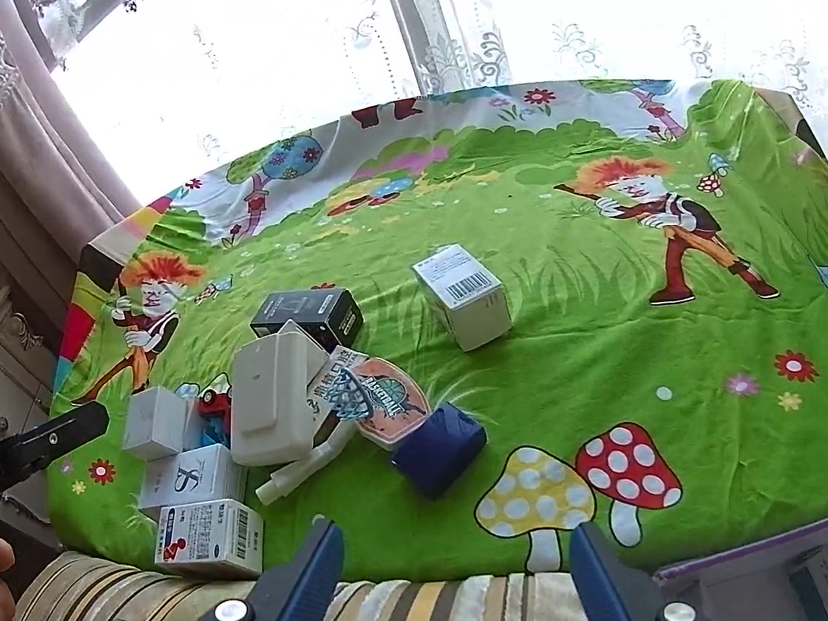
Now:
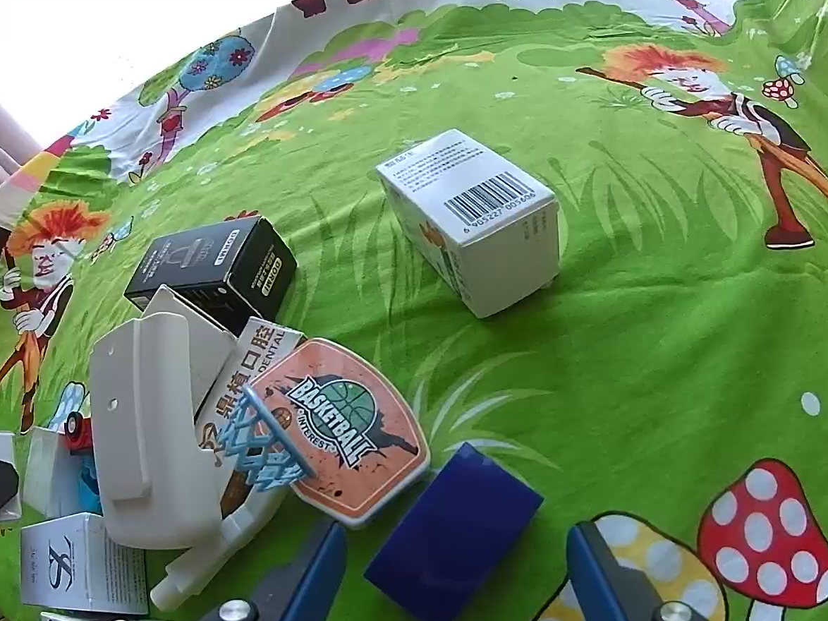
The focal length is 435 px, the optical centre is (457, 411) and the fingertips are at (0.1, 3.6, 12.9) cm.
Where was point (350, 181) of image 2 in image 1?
[397, 270]
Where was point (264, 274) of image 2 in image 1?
[346, 323]
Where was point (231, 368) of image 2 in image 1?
[325, 370]
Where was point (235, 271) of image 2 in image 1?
[330, 318]
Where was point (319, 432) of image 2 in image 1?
[375, 401]
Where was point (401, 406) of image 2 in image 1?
[418, 391]
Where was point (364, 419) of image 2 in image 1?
[399, 396]
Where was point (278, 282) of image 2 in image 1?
[353, 328]
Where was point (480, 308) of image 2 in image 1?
[465, 346]
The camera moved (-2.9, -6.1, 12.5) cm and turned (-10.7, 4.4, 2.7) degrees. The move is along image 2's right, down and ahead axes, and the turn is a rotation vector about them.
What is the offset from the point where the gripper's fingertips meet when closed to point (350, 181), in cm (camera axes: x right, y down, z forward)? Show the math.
Match in image 1: (397, 270)
Lens distortion: too large to triangulate
Depth by eye ≈ 21.9 cm
Right of the camera ≈ -6.1 cm
Down from the camera ≈ -13.2 cm
From the fingertips = (right, down, depth) − fingertips = (-6.1, -13.2, 21.9) − (0.1, 3.6, 12.9) = (-6.2, -16.8, 9.0) cm
Between the fingers? no
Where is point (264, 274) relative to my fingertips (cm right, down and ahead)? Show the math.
Match in image 1: (346, 323)
Lens distortion: too large to triangulate
Depth by eye ≈ 17.2 cm
Right of the camera ≈ -8.5 cm
Down from the camera ≈ -6.0 cm
From the fingertips = (right, down, depth) − fingertips = (-8.5, -6.0, 17.2) − (0.1, 3.6, 12.9) = (-8.6, -9.6, 4.3) cm
Between the fingers? no
